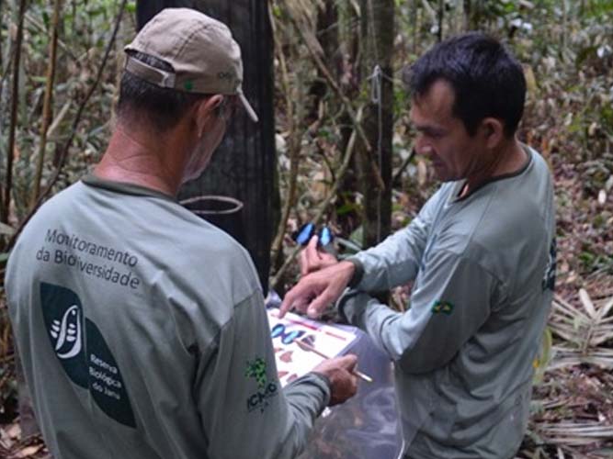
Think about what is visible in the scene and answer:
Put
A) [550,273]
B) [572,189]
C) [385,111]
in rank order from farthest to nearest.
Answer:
[572,189]
[385,111]
[550,273]

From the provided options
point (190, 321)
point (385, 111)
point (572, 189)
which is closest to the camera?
point (190, 321)

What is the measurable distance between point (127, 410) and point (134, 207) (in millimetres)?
319

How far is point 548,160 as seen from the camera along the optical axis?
735 centimetres

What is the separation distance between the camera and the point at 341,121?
5106 millimetres

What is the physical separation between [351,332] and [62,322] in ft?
2.60

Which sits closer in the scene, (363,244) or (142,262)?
(142,262)

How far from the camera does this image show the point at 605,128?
705 cm

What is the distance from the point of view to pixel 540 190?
1.84m

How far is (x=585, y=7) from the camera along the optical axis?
791 cm

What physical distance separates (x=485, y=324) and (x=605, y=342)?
2670mm

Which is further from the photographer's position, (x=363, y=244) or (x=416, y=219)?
(x=363, y=244)

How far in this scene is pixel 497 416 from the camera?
73.6 inches

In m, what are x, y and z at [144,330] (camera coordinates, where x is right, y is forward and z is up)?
(-0.24, 1.18, -0.15)

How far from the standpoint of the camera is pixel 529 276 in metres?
1.80

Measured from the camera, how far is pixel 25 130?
13.5 ft

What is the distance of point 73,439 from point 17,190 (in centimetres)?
285

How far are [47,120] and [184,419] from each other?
6.42 ft

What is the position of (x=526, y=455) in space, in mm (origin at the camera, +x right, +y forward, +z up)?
(900, 3292, -929)

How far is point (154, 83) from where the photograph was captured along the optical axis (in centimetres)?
124

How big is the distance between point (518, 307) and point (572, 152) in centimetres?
606

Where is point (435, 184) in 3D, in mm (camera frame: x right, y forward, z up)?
(936, 5829, 331)

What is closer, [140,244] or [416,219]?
[140,244]
